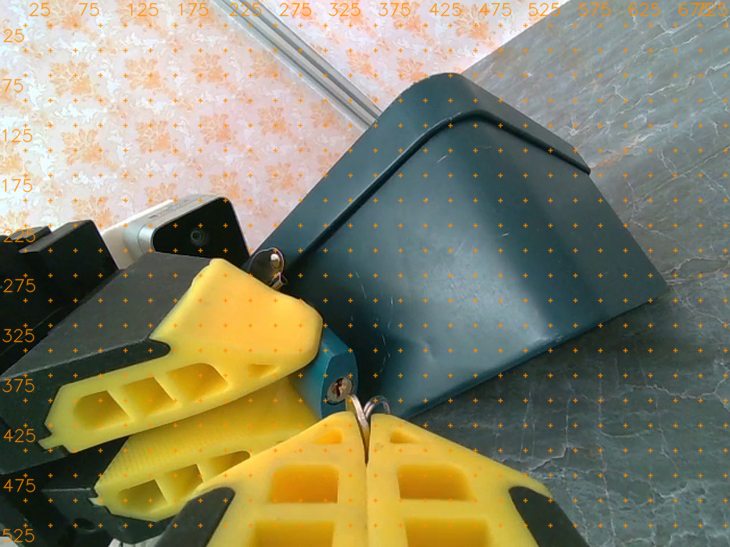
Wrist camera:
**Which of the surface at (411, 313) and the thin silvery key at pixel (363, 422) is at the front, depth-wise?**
The thin silvery key at pixel (363, 422) is in front.

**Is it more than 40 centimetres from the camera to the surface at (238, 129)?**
yes

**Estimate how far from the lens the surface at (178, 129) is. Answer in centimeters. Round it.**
Roughly 68 centimetres from the viewpoint.

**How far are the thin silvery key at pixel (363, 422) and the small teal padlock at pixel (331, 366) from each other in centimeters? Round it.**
Just about 3 centimetres.

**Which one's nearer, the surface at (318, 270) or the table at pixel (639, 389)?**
The surface at (318, 270), by the look of it.

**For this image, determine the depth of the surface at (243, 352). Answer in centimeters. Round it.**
Maybe 10 centimetres.

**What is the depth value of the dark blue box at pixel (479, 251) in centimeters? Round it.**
11 centimetres from the camera.

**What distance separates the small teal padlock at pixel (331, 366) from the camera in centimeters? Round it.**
Approximately 11 centimetres.

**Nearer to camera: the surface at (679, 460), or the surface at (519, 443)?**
The surface at (679, 460) is nearer the lens.

